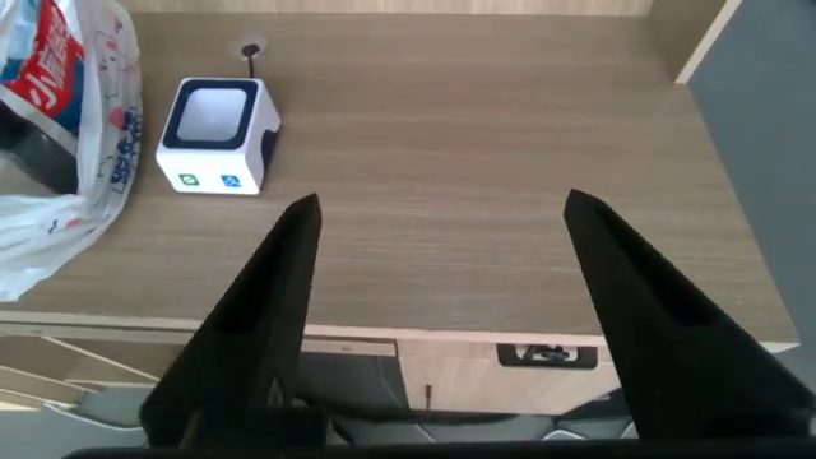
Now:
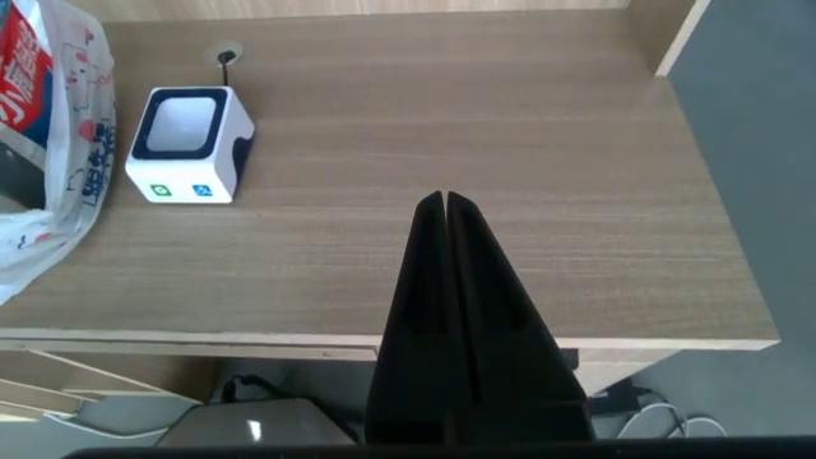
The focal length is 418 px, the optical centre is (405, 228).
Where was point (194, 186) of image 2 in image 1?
[223, 177]
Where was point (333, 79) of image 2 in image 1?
[357, 76]
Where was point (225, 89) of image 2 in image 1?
[255, 82]
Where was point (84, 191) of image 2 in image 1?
[113, 179]
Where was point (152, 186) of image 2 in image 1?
[180, 176]
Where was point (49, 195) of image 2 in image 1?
[81, 181]
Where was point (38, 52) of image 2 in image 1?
[68, 39]
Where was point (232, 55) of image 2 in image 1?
[256, 49]
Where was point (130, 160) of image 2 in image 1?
[161, 148]
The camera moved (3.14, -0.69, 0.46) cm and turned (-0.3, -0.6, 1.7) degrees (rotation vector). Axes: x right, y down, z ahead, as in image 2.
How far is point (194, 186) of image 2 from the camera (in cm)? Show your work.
Same point in image 1: (223, 177)
Lens distortion: small
Without the rotation = (223, 177) rotated by (0.3, 0.6, -1.7) degrees = (227, 180)
Parallax in x = 227 - 194 = 33 px
Pixels from centre = 227 - 405 = -178 px
Depth = (focal length * move right - pixels from centre * move ahead) / parallax = (418 * 3.14 - (-178) * 0.46) / 33 = (1312.52 - (-81.88)) / 33 = 1394.4 / 33 = 42.3 cm
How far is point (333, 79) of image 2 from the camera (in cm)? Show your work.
Same point in image 1: (357, 76)
Lens distortion: small
Without the rotation = (357, 76) rotated by (0.3, 0.6, -1.7) degrees = (357, 75)
Parallax in x = 357 - 333 = 24 px
Pixels from centre = 357 - 405 = -48 px
Depth = (focal length * move right - pixels from centre * move ahead) / parallax = (418 * 3.14 - (-48) * 0.46) / 24 = (1312.52 - (-22.08)) / 24 = 1334.6 / 24 = 55.6 cm
